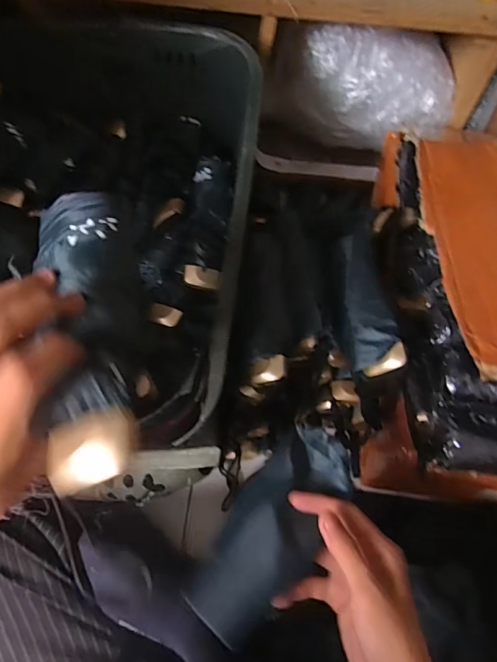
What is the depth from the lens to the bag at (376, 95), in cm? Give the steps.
Edges: (297, 86), (454, 86)
True size parallel to the image plane ≈ 26.7 cm
Apparent size = 454 − 297 = 157 px
Focal length ≈ 450 px
Depth = focal length × true size ÷ apparent size = 450 × 26.7 ÷ 157 = 76.5 cm
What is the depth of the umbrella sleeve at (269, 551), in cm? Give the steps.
Edges: (328, 433), (219, 639)
True size parallel to the image plane ≈ 18.3 cm
Apparent size = √((328 − 219)² + (639 − 433)²) = 233 px
Depth = focal length × true size ÷ apparent size = 450 × 18.3 ÷ 233 = 35.3 cm
